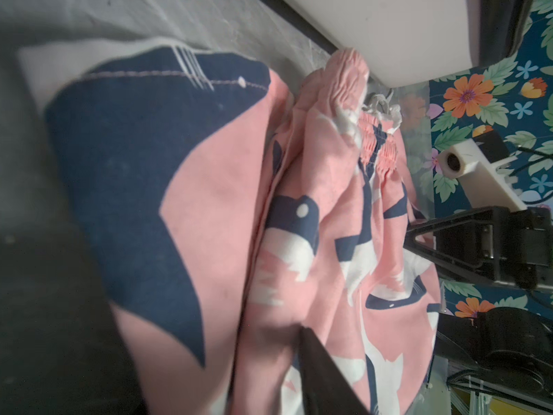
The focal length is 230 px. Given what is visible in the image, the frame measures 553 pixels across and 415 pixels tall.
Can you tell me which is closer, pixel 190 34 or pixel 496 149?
pixel 190 34

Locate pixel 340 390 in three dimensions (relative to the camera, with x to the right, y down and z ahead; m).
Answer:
(0.017, 0.045, 0.063)

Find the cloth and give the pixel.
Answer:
(222,215)

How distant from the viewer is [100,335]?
70 millimetres

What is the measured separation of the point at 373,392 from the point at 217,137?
0.585 ft

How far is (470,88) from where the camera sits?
59.8cm

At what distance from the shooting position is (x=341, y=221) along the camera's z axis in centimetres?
11.0

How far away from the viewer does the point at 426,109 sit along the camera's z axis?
556mm

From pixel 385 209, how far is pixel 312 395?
0.153 metres

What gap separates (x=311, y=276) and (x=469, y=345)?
0.401 m

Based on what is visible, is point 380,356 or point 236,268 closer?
point 236,268

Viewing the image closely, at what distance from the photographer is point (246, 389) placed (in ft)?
0.259

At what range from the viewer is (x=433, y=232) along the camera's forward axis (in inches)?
10.24

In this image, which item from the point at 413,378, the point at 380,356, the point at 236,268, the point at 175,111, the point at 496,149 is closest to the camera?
the point at 175,111

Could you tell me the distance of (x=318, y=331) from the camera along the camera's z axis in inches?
3.84

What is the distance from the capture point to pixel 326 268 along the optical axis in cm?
10.3

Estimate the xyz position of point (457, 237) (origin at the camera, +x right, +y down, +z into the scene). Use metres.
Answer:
(0.177, 0.028, 0.246)

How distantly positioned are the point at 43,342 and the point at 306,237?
3.42 inches
